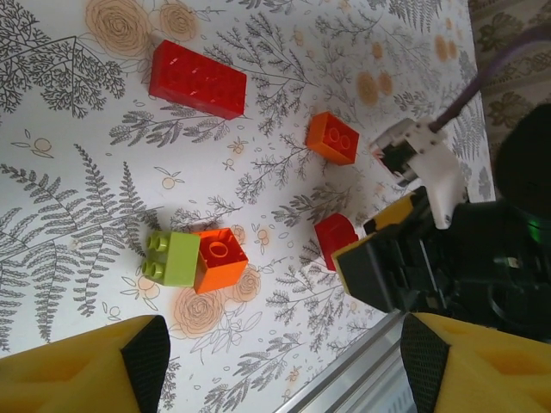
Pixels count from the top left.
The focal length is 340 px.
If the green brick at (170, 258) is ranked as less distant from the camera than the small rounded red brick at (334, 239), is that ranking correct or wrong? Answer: correct
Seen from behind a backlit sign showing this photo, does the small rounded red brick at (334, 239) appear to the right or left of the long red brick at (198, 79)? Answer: left
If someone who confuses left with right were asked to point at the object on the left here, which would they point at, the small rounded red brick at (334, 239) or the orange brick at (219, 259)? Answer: the small rounded red brick
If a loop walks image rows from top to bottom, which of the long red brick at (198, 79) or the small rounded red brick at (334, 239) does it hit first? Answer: the long red brick
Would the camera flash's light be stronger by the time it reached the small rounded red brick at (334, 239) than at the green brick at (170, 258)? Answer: no
